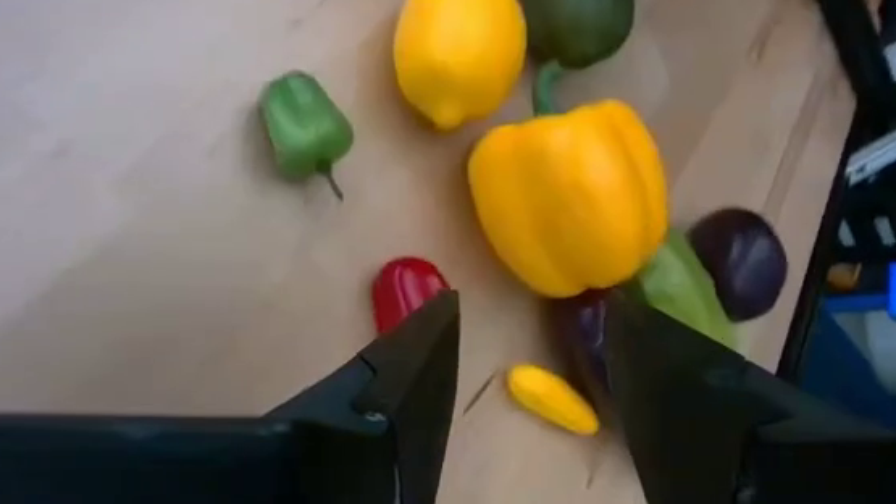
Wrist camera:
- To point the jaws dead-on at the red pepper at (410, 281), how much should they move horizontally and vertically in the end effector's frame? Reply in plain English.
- The gripper should go 3.2 centimeters left and 3.6 centimeters down.
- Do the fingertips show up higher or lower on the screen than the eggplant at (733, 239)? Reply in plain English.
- In the image, the fingertips appear lower than the eggplant at (733, 239).
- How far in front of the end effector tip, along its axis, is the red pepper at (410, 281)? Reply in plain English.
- Around 8.6 centimeters to go.
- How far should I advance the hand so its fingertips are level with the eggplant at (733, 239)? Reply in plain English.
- Approximately 18.4 centimeters.
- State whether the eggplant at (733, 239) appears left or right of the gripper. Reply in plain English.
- Right, that's it.
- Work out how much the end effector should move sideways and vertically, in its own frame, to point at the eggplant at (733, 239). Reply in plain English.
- To center the eggplant at (733, 239) on the tool axis, the gripper moves 14.3 centimeters right and 5.7 centimeters down.
